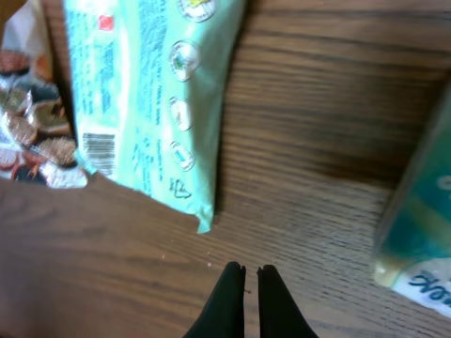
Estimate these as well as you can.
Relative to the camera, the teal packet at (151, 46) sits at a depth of 0.105 meters.
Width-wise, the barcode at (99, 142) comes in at 0.013 meters.
